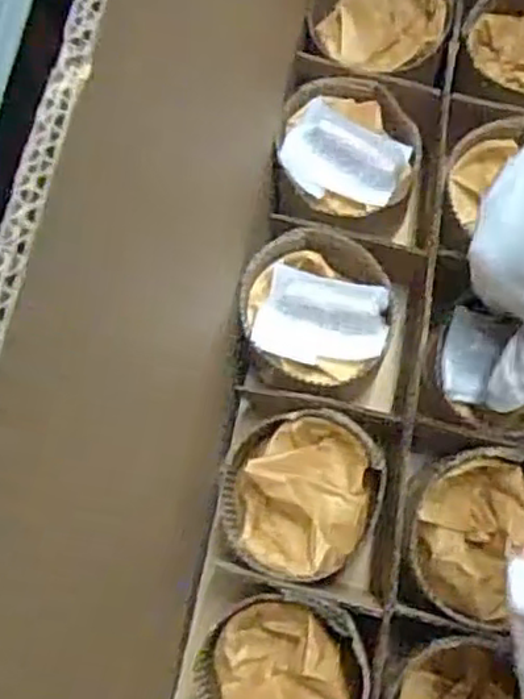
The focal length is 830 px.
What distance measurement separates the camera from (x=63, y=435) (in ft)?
1.694

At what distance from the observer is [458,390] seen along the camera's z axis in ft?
1.429

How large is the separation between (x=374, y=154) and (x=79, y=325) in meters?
0.206

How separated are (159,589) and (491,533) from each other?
0.676 ft

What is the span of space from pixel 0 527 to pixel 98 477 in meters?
0.061

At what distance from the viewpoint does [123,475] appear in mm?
524

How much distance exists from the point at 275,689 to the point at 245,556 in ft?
0.221

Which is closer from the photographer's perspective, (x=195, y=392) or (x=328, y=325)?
(x=328, y=325)

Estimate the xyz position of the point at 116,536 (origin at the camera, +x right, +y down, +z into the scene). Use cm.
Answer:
(-8.8, 11.4, 51.9)

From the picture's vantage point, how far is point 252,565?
1.398 ft

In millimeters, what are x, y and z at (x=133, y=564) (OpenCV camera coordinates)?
(-78, 130, 516)

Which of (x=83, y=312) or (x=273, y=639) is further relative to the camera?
(x=83, y=312)

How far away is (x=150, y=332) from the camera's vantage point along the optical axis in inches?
20.73

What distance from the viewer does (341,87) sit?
1.594 ft

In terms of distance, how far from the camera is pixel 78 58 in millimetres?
193

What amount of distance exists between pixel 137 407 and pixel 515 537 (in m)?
0.241

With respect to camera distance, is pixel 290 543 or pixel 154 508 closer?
pixel 290 543

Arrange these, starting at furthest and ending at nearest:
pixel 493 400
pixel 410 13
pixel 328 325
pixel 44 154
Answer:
pixel 410 13 → pixel 328 325 → pixel 493 400 → pixel 44 154

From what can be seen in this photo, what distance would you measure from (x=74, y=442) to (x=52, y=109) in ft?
1.165

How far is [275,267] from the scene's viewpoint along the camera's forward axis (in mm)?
466

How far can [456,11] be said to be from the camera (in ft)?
1.677

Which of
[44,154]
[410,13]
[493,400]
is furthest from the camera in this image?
[410,13]

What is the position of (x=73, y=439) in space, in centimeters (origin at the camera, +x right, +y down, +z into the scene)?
(-11.5, 5.4, 51.8)
